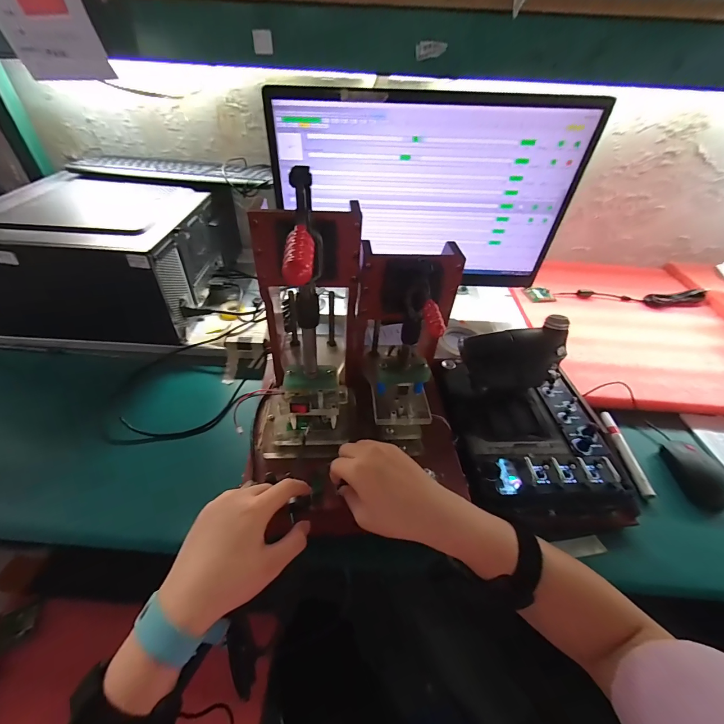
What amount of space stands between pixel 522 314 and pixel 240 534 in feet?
2.238

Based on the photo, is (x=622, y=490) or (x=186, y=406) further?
(x=186, y=406)

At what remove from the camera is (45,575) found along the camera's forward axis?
21.30 inches

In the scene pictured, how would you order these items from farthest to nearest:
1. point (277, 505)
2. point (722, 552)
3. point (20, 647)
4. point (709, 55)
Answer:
point (20, 647) → point (722, 552) → point (709, 55) → point (277, 505)

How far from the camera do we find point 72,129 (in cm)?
74.2

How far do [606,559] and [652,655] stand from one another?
0.180 meters

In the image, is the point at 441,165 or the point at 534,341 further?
the point at 441,165

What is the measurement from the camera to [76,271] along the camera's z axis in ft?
1.820

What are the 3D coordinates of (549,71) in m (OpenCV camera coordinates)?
(0.197, -0.306, 0.369)

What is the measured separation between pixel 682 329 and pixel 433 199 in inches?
22.75

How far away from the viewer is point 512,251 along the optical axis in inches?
25.11

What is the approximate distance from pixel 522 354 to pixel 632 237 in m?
0.619

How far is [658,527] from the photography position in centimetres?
43.7

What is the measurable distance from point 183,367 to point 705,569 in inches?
30.62

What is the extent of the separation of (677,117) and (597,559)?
0.830m

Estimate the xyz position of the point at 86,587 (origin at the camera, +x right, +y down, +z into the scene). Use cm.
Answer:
(-45.6, 37.2, 54.2)

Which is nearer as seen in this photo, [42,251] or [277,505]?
[277,505]

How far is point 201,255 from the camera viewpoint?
65.7cm

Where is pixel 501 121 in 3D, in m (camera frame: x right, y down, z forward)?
(0.204, -0.354, 0.511)

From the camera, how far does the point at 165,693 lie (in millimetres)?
222

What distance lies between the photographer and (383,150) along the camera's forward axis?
53.5cm

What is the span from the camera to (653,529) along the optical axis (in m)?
0.435

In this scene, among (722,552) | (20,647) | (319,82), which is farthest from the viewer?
(319,82)
